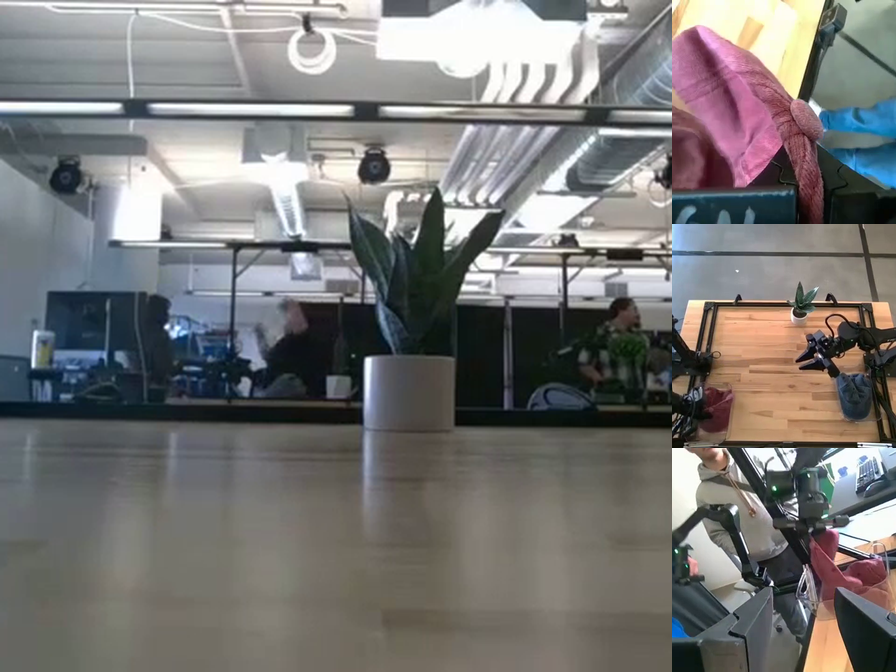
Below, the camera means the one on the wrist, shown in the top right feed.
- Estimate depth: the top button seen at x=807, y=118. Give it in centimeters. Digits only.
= 9.1
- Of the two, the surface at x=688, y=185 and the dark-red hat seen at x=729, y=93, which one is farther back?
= surface at x=688, y=185
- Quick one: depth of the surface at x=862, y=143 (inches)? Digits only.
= 58.7
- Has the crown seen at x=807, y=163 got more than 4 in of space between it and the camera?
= No.
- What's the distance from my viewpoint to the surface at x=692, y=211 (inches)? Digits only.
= 1.4
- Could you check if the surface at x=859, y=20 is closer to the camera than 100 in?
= Yes.
